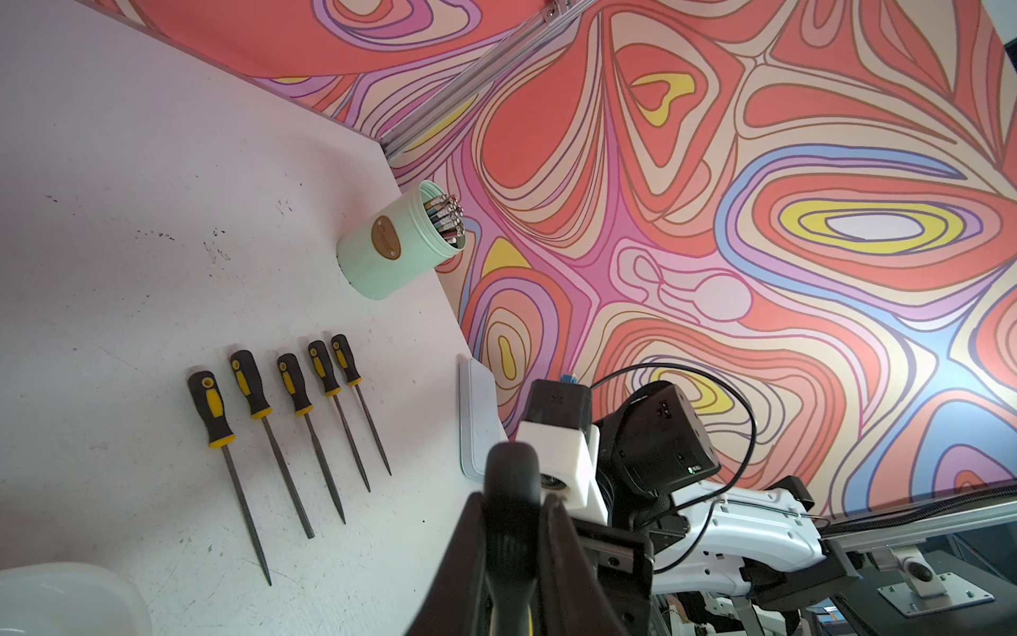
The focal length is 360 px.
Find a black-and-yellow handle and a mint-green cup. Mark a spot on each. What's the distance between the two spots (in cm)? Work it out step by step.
Black-and-yellow handle: at (203, 385), depth ~ 29.6 cm
Mint-green cup: at (397, 246), depth ~ 47.9 cm
Offset across the image ~ 17.5 cm
Depth offset = 47.9 - 29.6 = 18.3 cm
Distance = sqrt(offset across the image**2 + depth offset**2) = sqrt(17.5**2 + 18.3**2) = 25.3 cm
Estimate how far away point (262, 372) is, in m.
0.356
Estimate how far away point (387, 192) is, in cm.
70.3
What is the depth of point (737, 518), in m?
0.352
